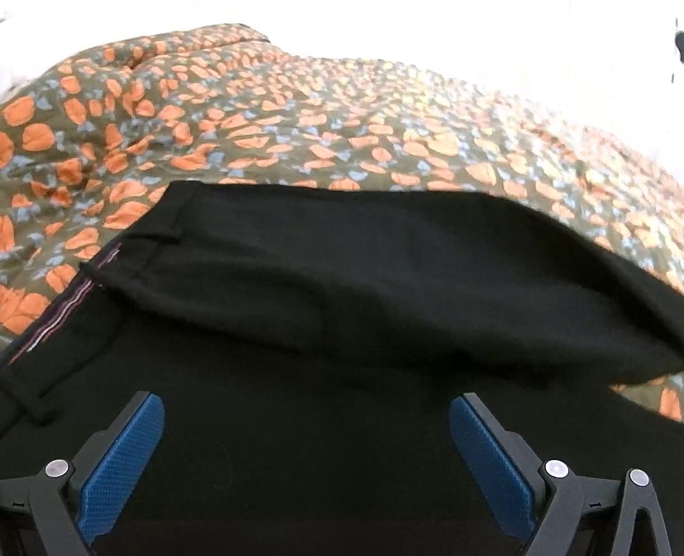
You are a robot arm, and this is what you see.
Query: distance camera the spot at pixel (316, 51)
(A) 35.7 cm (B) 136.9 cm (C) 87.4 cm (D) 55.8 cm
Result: B
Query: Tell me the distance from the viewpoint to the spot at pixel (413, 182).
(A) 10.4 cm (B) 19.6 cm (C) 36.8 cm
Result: C
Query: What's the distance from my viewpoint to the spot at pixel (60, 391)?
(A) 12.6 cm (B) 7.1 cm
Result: A
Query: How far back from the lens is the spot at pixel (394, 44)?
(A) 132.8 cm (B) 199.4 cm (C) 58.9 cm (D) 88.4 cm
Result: A
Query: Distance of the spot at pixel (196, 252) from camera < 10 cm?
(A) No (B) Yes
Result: A
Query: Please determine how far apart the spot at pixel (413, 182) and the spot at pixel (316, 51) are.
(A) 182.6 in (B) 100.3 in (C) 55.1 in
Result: C
